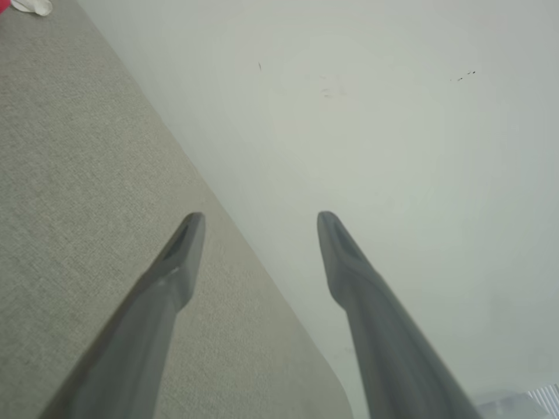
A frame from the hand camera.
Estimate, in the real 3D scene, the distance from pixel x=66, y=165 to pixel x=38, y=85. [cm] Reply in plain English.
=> The direct distance between pixel x=66, y=165 and pixel x=38, y=85 works out to 7.7 cm.
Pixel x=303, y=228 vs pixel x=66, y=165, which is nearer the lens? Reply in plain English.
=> Of pixel x=303, y=228 and pixel x=66, y=165, nearest the camera position is pixel x=66, y=165.
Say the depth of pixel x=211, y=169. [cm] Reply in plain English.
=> In this image, the depth of pixel x=211, y=169 is roughly 63.5 cm.
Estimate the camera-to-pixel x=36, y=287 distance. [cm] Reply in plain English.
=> In this image, the depth of pixel x=36, y=287 is roughly 16.4 cm.
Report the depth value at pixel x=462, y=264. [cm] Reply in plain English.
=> The range from the camera to pixel x=462, y=264 is 78.5 cm.
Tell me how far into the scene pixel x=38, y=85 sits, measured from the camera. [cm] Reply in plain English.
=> Looking through the camera, pixel x=38, y=85 is about 22.3 cm away.
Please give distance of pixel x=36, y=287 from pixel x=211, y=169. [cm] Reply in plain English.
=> A string stretched from pixel x=36, y=287 to pixel x=211, y=169 would measure 49.1 cm.
